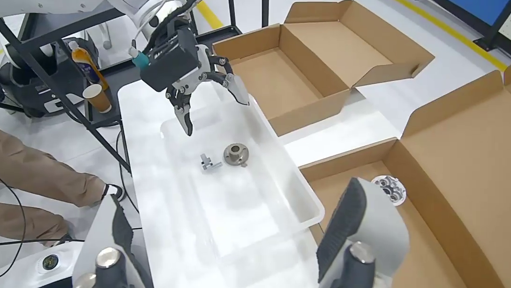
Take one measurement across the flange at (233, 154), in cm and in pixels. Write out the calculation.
Real span: about 5.5 cm
Endpoints: (223, 154), (248, 154)
Span in the image = 248 - 223 = 25 px
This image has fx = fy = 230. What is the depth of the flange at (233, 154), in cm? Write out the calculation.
Depth = focal length * real span / span in the image = 230 * 5.5 / 25 = 50.6 cm
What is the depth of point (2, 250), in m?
1.044
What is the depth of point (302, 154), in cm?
48.7
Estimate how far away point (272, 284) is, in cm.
37.2
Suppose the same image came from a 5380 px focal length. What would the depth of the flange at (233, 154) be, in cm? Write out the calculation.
Depth = focal length * real span / span in the image = 5380 * 5.5 / 25 = 1183.6 cm
